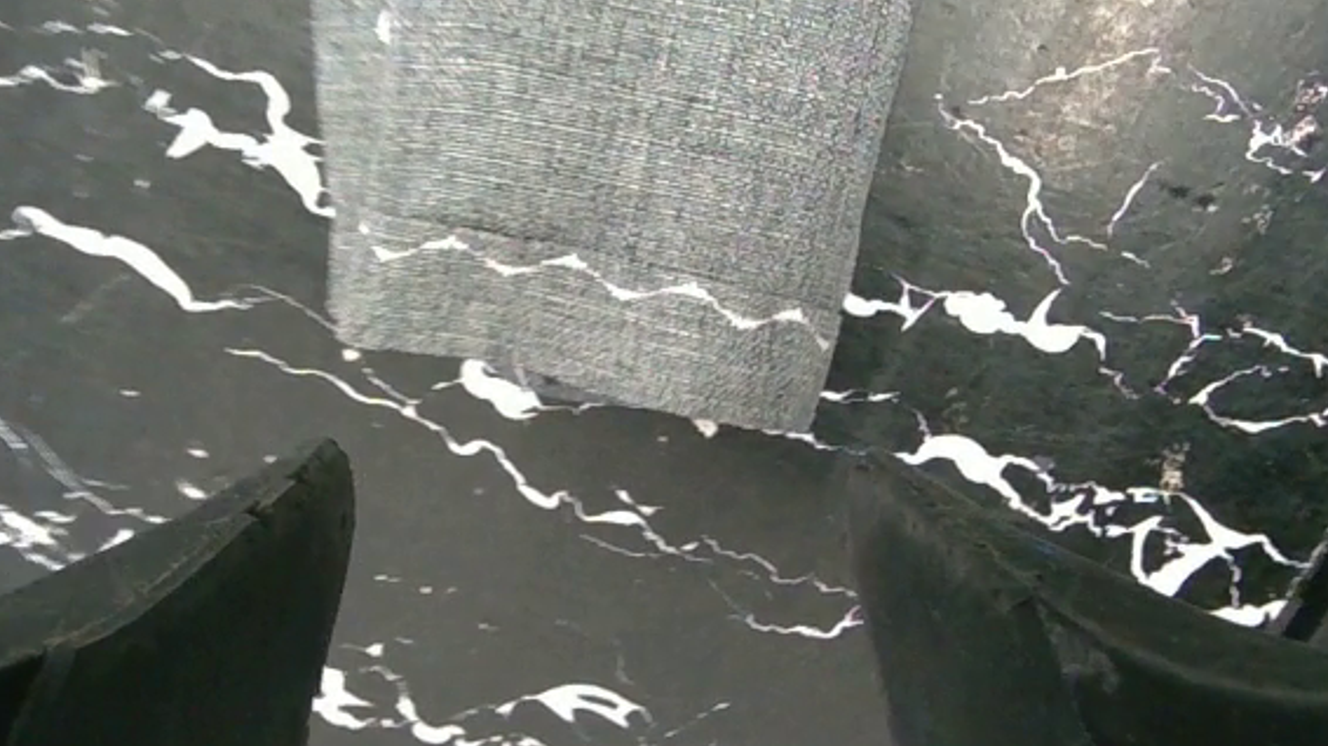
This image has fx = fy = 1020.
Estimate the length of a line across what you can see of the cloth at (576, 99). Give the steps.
True size ~ 12.5 cm
Edges: (320, 99), (890, 99)
Size in pixels = 890 - 320 = 570 px
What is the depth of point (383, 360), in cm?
24.8
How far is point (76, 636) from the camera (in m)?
0.078
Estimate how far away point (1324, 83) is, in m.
0.197
